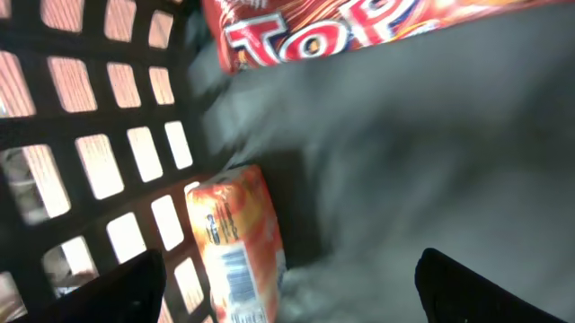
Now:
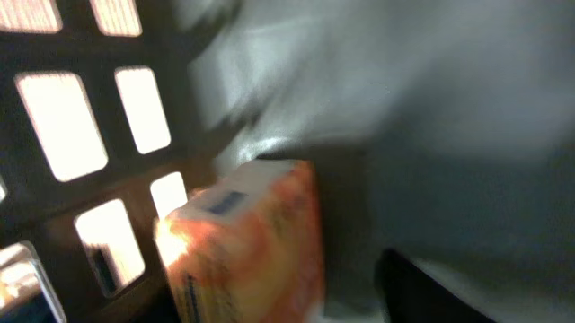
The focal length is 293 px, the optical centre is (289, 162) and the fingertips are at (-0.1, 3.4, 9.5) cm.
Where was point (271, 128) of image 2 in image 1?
[250, 148]
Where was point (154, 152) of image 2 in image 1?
[185, 169]
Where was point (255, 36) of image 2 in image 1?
[239, 98]
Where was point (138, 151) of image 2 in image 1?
[177, 167]
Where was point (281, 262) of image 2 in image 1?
[254, 209]
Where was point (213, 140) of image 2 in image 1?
[217, 160]
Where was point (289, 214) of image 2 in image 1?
[254, 188]
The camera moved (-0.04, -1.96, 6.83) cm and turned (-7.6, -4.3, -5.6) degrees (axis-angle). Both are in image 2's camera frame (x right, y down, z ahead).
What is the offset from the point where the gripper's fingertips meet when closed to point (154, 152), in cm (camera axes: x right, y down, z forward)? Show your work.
In image 1: (185, 169)
Lens distortion: small
Without the rotation = (185, 169) rotated by (7.6, 4.3, 5.6) degrees = (210, 121)
Disparity in x = 210 - 154 = 56 px
Pixels from centre = 210 - 289 = -79 px
Depth = (focal length * move right - pixels from centre * move ahead) / disparity = (293 * (-0.04) - (-79) * 6.83) / 56 = (-11.72 - (-539.57)) / 56 = 527.85 / 56 = 9.4 cm
Right of the camera = (x - centre x) * depth / focal length = (154 - 289) * 9.4 / 293 = -4.3 cm
Down from the camera = (y - centre y) * depth / focal length = (152 - 162) * 9.4 / 293 = -0.3 cm
From the fingertips = (right, down, depth) - fingertips = (-4.3, -0.3, 9.4) - (-0.1, 3.4, 9.5) = (-4.2, -3.7, -0.1) cm
Would the fingertips close on that exact spot? no
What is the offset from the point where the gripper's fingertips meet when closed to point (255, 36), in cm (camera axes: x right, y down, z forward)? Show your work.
In image 1: (239, 98)
Lens distortion: small
Without the rotation = (239, 98) rotated by (7.6, 4.3, 5.6) degrees = (268, 53)
Disparity in y = 53 - 36 = 17 px
Pixels from centre = 53 - 162 = -109 px
Depth = (focal length * move down - pixels from centre * move ahead) / disparity = (293 * (-1.96) - (-109) * 6.83) / 17 = (-574.28 - (-744.47)) / 17 = 170.19 / 17 = 10.0 cm
Right of the camera = (x - centre x) * depth / focal length = (255 - 289) * 10.0 / 293 = -1.2 cm
Down from the camera = (y - centre y) * depth / focal length = (36 - 162) * 10.0 / 293 = -4.3 cm
From the fingertips = (right, down, depth) - fingertips = (-1.2, -4.3, 10.0) - (-0.1, 3.4, 9.5) = (-1.1, -7.7, 0.5) cm
Would the fingertips close on that exact spot? no
